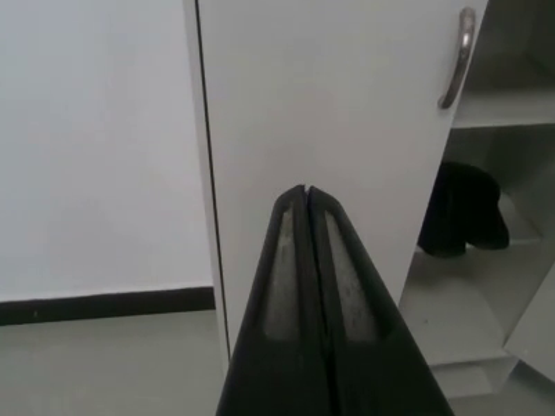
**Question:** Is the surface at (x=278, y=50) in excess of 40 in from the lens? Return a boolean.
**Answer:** False

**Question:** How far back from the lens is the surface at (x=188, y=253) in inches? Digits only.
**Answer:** 37.0

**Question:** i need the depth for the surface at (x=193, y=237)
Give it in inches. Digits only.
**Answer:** 35.9

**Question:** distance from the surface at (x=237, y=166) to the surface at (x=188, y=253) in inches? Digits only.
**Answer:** 20.4

